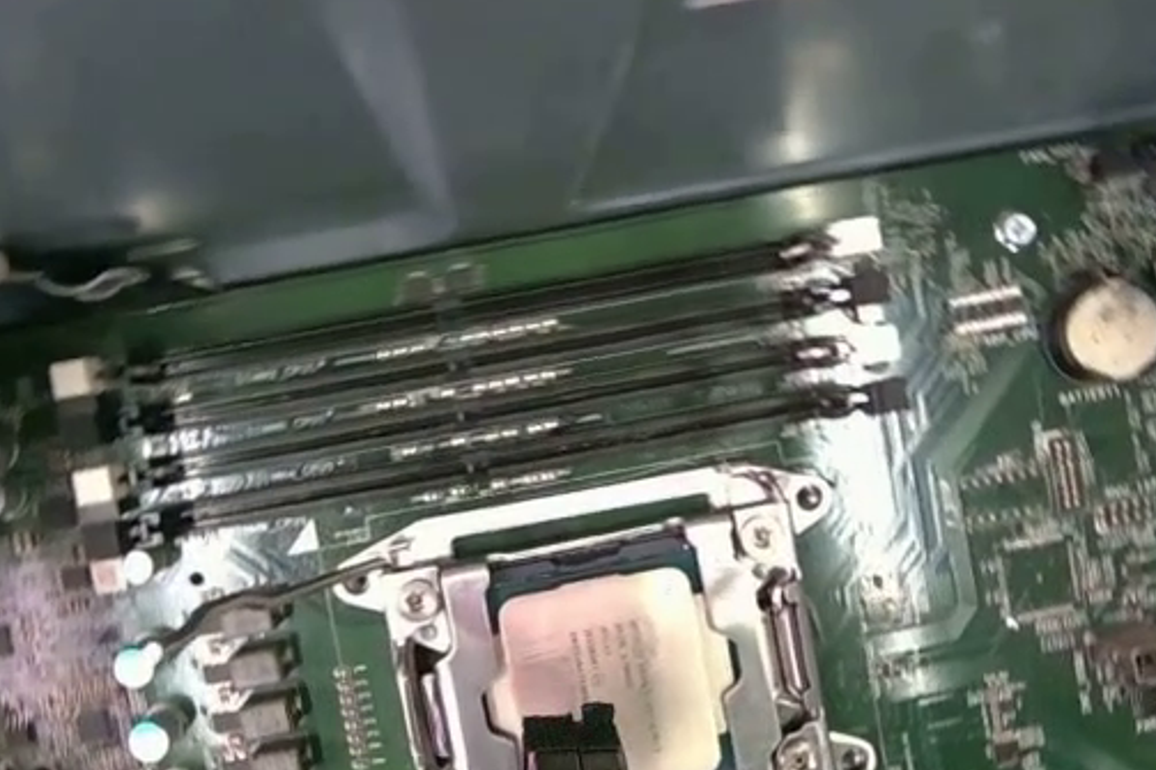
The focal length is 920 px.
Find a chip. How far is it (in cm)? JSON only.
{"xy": [628, 642], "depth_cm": 17.9}
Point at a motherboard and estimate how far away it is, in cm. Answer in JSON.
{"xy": [858, 479], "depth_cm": 18.8}
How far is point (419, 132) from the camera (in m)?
0.106
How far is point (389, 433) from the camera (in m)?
0.184
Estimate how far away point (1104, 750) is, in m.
0.190
